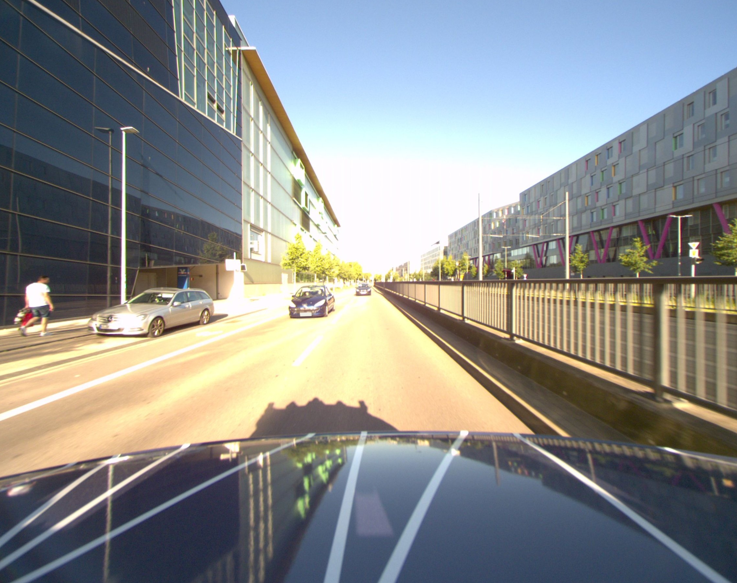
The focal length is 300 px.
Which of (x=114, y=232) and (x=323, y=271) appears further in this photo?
(x=323, y=271)

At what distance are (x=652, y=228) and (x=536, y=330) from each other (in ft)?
214

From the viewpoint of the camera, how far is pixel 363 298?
96.5ft

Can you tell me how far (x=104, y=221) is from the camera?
12.9m

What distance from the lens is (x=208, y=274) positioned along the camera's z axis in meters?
27.1

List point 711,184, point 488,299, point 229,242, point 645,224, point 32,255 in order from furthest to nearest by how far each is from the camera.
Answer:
1. point 645,224
2. point 711,184
3. point 229,242
4. point 32,255
5. point 488,299

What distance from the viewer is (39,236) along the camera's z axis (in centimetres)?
1030

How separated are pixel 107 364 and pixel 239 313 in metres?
9.94

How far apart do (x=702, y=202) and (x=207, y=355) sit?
61733 mm

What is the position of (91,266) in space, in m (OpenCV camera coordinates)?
(-11.66, -1.04, 12.28)

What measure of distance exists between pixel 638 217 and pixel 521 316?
213 ft

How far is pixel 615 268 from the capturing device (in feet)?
183

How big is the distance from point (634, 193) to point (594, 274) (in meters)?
16.6

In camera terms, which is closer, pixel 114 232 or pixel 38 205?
pixel 38 205

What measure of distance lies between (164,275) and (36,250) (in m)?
9.57

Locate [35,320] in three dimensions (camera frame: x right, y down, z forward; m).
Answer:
(-9.62, 0.82, 8.43)

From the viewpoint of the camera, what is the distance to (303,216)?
52009mm

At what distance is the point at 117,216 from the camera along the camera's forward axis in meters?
13.5

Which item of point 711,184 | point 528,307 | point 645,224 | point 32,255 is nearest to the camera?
point 528,307

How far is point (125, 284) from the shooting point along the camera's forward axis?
13768 mm

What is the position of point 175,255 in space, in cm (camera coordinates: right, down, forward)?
(-1166, -218, 1768)

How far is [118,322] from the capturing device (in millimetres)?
8263

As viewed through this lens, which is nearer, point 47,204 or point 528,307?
point 528,307
